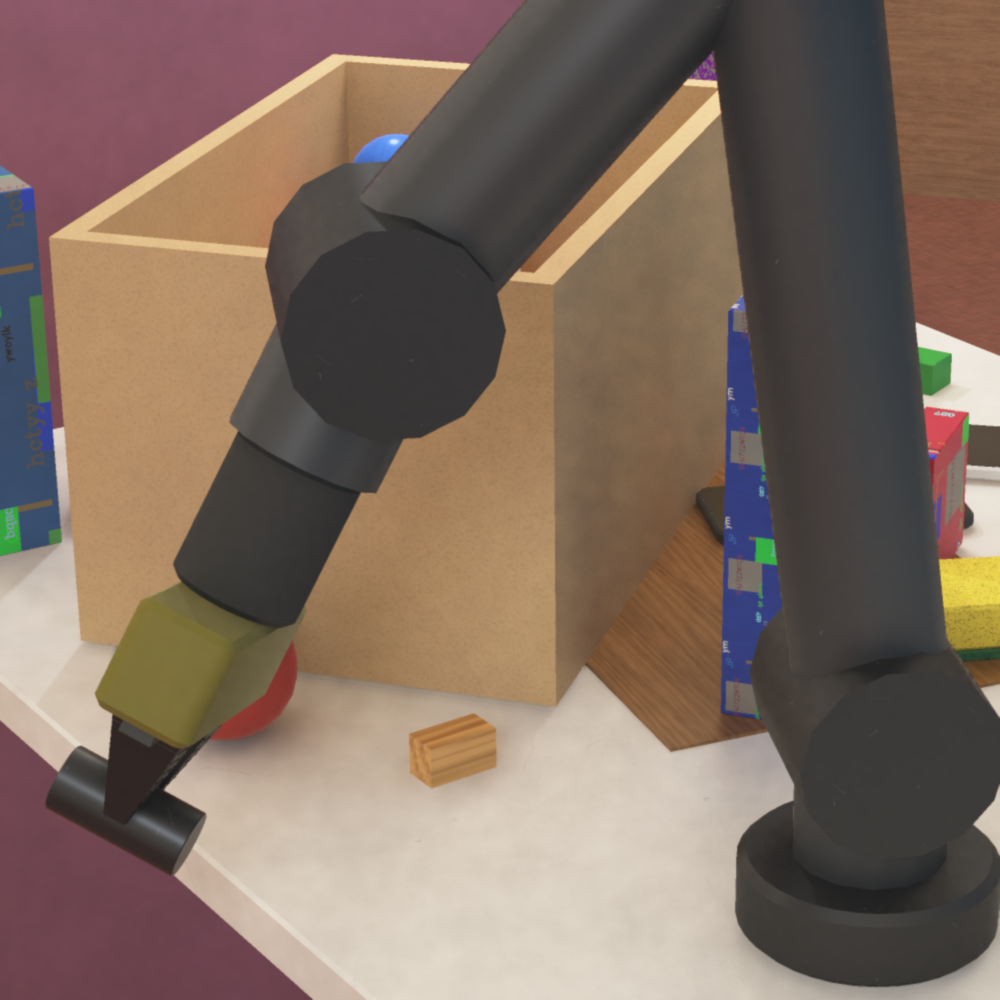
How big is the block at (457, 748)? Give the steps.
Real size: about 4.2 cm
Edges: (410, 764), (495, 736)
Size in the image = sqrt((495 - 410)^2 + (764 - 736)^2) = 89 px
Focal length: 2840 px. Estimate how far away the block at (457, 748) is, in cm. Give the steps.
Depth = focal length * real size / size in the image = 2840 * 4.2 / 89 = 134.0 cm
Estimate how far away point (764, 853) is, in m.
1.207
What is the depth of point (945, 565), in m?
1.482
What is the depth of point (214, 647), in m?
1.070
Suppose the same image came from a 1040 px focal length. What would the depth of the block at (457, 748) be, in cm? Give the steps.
Depth = focal length * real size / size in the image = 1040 * 4.2 / 89 = 49.1 cm
